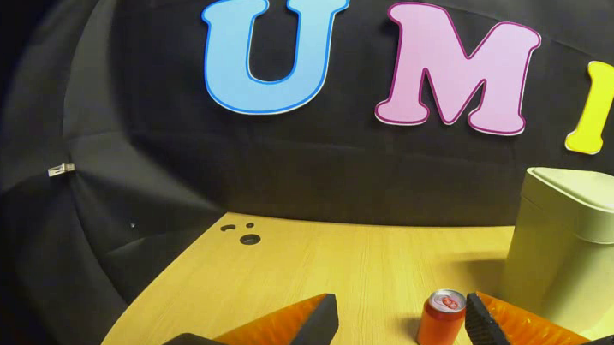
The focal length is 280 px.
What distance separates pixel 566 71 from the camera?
394 mm

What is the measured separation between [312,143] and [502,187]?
0.495 metres

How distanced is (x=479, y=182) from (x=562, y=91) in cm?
35.4

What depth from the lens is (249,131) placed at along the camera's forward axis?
65.1cm

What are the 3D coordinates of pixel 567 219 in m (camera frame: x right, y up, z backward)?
(0.282, -0.062, -0.198)

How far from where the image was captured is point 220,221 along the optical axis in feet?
2.557

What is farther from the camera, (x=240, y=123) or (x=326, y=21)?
(x=240, y=123)

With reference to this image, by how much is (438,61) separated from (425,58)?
0.031 m

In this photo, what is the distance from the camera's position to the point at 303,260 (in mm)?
586

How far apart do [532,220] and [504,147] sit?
1.041 ft

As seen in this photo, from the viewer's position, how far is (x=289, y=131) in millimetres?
633

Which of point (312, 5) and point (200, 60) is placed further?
point (200, 60)

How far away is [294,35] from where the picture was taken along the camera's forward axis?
534 millimetres

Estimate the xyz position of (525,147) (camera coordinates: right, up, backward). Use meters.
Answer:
(0.515, 0.075, -0.503)

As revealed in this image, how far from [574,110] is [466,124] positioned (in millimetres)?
316

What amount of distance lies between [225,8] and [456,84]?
576mm

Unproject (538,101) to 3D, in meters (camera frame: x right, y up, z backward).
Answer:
(0.517, 0.202, -0.449)

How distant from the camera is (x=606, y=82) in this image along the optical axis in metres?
0.348

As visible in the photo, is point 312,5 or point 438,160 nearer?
point 312,5

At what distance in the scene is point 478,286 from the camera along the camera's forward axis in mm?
429

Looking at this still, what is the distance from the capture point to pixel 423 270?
514 mm
